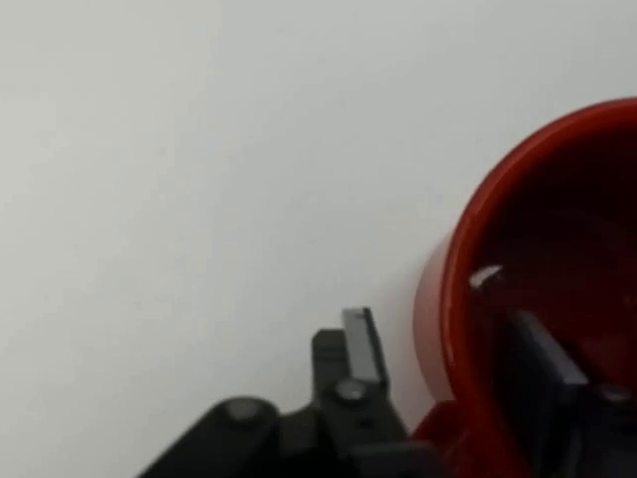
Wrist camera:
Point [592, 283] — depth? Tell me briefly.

From where the picture was taken, point [592, 283] is about 221mm away.

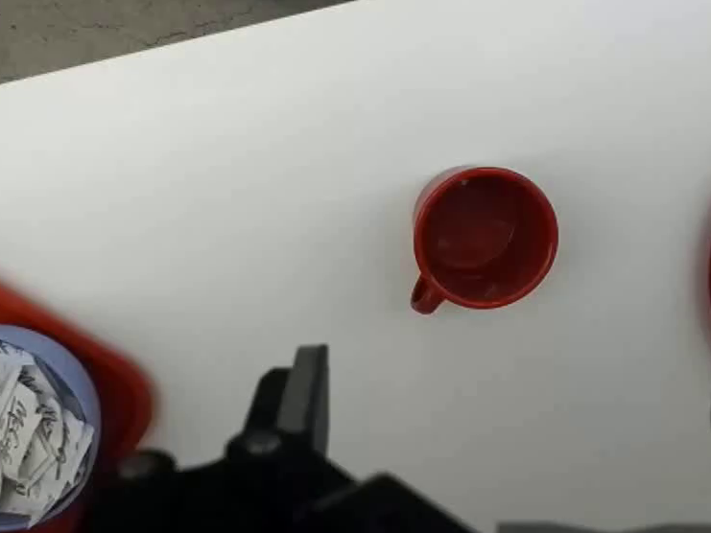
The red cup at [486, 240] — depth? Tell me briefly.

From where the picture was taken, the red cup at [486, 240] is about 519mm away.

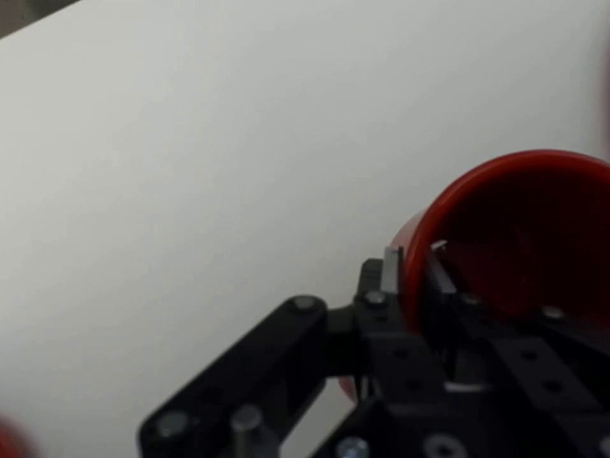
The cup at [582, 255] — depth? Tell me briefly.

From where the picture was taken, the cup at [582, 255] is about 201mm away.

